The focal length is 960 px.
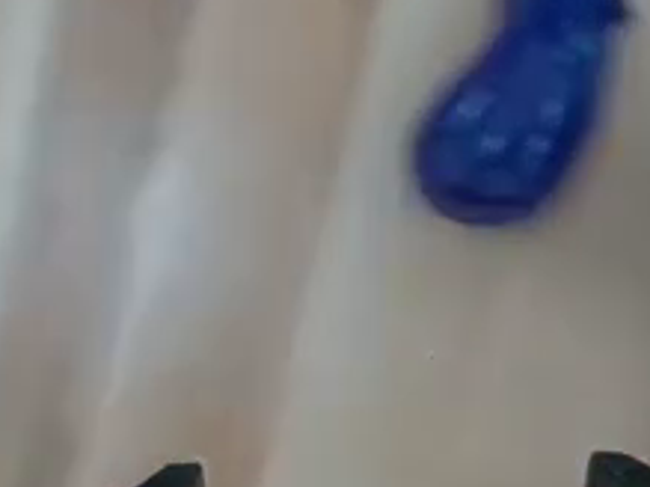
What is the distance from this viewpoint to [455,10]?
23.7 centimetres

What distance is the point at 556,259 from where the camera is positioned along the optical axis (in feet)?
0.756

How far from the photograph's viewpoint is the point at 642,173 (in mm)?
231

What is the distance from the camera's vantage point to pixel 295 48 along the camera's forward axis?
238 millimetres

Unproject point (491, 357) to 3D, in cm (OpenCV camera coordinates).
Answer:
(3.9, 2.7, 22.9)

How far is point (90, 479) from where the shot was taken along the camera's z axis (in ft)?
0.760

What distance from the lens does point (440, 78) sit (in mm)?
236

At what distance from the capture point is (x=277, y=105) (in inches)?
9.33

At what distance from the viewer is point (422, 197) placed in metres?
0.233

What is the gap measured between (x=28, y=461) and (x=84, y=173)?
0.238 ft

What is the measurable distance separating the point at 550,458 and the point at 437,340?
0.039m

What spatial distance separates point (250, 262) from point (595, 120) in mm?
85

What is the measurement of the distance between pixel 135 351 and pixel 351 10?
0.098 metres

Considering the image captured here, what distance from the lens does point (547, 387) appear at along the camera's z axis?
0.228 m

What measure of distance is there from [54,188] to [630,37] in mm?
143

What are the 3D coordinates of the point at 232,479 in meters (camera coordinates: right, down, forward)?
(-0.022, 0.057, 0.230)

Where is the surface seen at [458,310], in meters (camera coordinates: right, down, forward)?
(0.032, 0.016, 0.231)

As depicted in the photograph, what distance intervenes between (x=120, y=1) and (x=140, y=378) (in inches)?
3.65
